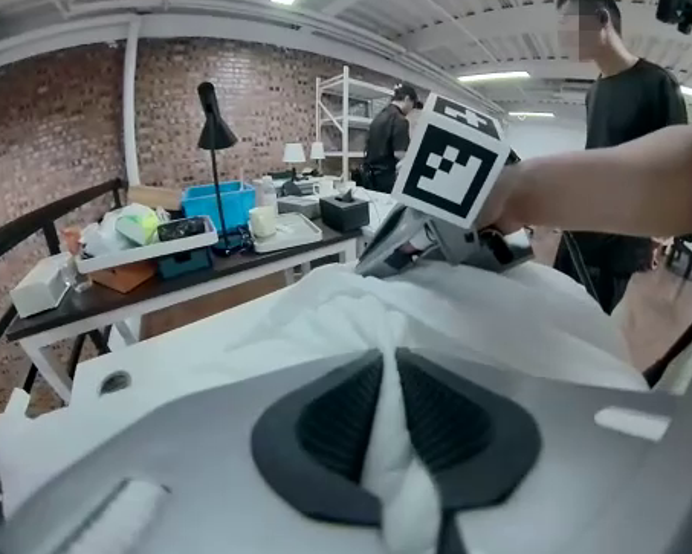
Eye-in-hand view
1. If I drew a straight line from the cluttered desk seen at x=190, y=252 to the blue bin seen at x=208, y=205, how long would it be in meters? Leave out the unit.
0.34
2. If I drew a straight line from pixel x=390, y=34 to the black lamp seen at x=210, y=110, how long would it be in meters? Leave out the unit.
3.80
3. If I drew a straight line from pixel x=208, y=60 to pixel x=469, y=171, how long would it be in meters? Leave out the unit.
3.06
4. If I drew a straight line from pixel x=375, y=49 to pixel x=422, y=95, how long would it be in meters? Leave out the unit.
1.49
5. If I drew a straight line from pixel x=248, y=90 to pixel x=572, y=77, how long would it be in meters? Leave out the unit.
4.89
